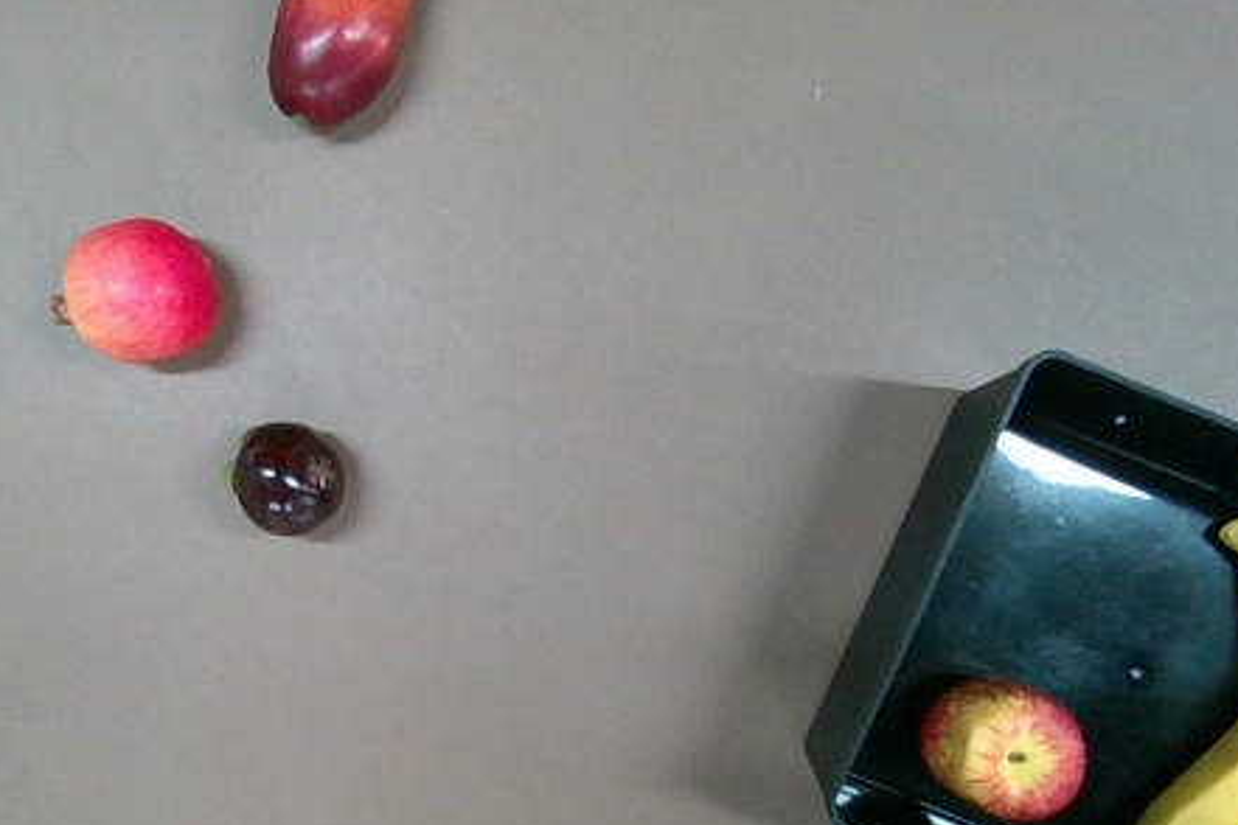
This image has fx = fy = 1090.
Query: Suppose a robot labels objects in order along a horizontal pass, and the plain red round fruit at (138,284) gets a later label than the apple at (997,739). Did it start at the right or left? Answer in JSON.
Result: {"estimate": "right"}
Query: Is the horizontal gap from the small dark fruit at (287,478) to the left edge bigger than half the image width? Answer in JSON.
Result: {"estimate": "no"}
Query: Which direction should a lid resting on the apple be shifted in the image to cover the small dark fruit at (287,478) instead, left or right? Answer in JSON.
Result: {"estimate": "left"}
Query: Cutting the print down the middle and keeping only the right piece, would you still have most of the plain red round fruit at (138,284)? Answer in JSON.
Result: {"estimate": "no"}
